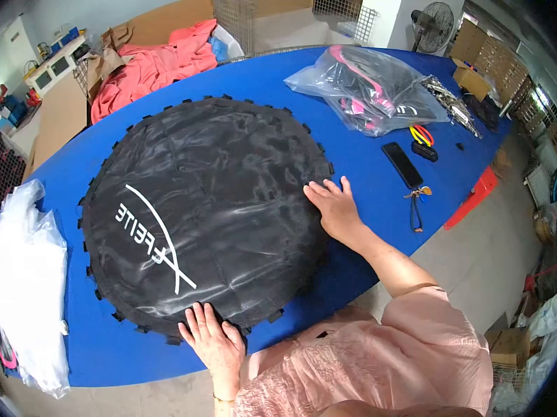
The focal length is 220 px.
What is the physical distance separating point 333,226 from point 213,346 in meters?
0.339

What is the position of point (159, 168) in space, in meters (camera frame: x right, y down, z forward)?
(-0.340, -0.114, 0.542)

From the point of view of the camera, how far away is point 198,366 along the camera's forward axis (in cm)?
34.0

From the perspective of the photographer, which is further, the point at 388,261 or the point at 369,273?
the point at 369,273

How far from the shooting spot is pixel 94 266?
1.298 feet

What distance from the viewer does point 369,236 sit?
41.1 cm

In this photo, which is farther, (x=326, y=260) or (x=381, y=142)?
(x=381, y=142)

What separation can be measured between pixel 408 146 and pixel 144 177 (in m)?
0.854

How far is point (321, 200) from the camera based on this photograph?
470mm

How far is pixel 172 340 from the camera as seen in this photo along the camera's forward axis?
354mm

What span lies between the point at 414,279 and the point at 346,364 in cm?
24.2

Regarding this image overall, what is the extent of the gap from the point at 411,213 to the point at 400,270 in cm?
24.4

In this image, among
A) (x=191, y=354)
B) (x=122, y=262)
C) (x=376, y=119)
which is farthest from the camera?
(x=376, y=119)

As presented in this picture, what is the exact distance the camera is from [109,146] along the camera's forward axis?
563 mm

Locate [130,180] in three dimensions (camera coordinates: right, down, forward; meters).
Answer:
(-0.434, -0.083, 0.520)

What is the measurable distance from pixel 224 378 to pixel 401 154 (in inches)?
30.63

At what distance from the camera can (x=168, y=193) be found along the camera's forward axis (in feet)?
1.688

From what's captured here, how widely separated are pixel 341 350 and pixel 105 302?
0.529m

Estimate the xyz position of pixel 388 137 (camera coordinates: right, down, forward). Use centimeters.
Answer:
(38.0, -24.2, 63.7)

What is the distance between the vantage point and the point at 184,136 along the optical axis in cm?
60.0

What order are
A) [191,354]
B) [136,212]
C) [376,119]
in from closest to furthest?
[191,354] < [136,212] < [376,119]

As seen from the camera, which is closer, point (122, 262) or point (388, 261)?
point (388, 261)

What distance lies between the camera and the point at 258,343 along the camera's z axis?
1.251 ft
